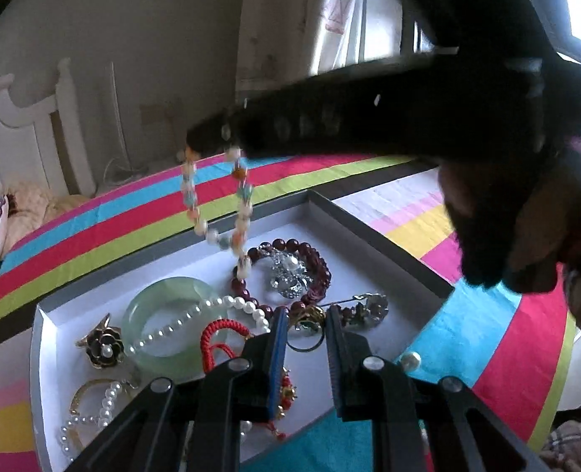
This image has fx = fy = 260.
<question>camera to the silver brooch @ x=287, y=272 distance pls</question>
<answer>From where the picture was taken, the silver brooch @ x=287, y=272 is about 7.5 in away.</answer>
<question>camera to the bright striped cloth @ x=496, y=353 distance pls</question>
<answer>From where the picture was taken, the bright striped cloth @ x=496, y=353 is about 5.2 in away.</answer>
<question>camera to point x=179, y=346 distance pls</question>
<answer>From where the picture was taken, point x=179, y=346 is about 5.3 in away.</answer>
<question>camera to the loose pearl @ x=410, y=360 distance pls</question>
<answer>From where the picture was taken, the loose pearl @ x=410, y=360 is about 5.2 in away.</answer>
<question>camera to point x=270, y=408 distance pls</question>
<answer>From where the picture was taken, point x=270, y=408 is about 2.5 in away.</answer>
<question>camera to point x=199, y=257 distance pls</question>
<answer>From where the picture was taken, point x=199, y=257 is about 8.6 in away.</answer>
